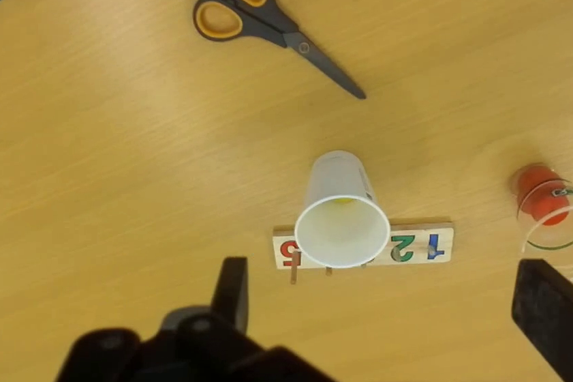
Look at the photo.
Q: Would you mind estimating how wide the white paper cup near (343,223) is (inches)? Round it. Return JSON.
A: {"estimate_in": 3}
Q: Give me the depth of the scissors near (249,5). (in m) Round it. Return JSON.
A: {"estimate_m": 0.45}
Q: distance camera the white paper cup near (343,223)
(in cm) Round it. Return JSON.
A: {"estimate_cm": 53}
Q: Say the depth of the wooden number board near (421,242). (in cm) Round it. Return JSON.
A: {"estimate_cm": 60}
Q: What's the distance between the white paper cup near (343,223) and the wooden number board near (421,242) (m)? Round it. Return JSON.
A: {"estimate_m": 0.12}
